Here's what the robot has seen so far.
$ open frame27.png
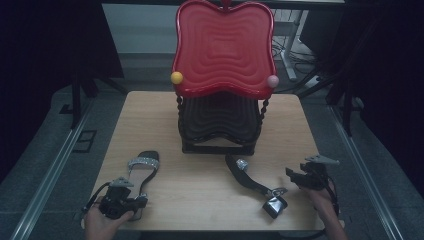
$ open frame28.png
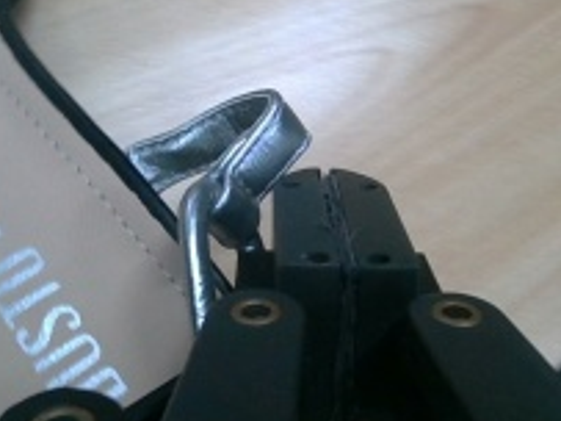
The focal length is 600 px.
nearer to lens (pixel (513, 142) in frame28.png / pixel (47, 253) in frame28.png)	pixel (47, 253) in frame28.png
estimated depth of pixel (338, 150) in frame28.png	16 centimeters
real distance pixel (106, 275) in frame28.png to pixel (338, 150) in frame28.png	8 centimeters
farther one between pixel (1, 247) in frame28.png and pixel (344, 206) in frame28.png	pixel (1, 247) in frame28.png
